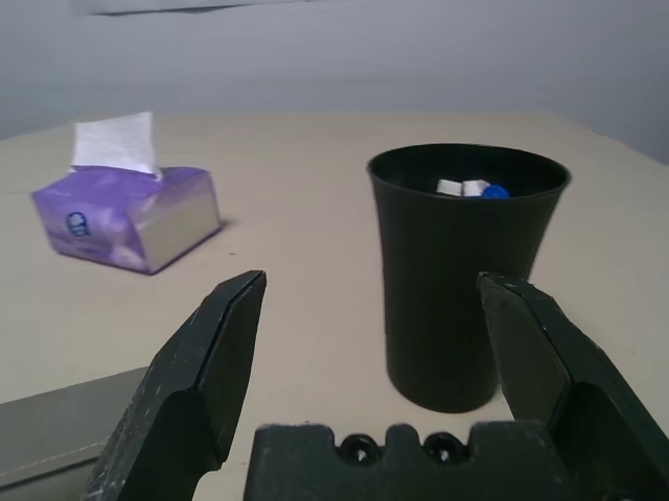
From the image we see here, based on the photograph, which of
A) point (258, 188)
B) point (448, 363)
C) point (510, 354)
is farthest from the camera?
point (258, 188)

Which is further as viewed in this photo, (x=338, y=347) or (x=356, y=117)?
(x=356, y=117)

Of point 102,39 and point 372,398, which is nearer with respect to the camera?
point 372,398

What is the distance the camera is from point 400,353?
0.204m

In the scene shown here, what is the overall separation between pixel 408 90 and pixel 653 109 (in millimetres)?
759

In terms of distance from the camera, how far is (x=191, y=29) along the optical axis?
4.336ft

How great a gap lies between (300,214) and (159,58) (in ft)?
4.064

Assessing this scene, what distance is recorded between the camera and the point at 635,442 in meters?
0.065

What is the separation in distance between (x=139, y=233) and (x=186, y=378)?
0.271 meters

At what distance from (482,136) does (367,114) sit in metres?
0.334

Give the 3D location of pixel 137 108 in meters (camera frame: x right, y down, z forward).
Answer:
(-0.698, -0.505, 1.499)

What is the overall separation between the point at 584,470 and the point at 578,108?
150.7 cm

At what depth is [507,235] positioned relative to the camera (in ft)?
0.497

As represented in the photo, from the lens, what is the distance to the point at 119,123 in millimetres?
358

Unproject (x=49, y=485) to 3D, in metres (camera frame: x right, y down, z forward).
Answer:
(-0.107, 0.092, 0.156)

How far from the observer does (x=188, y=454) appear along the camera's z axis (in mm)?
79

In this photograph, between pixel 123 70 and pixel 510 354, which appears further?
pixel 123 70

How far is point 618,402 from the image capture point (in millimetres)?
71

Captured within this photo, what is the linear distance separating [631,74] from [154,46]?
1.498m

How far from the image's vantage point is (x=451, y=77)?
1.293m

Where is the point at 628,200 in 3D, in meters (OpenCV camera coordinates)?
(0.339, -0.051, 0.464)

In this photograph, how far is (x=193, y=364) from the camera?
8.0 centimetres

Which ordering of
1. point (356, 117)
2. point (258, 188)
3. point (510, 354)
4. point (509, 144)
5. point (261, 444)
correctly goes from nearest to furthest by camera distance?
point (261, 444) → point (510, 354) → point (258, 188) → point (509, 144) → point (356, 117)
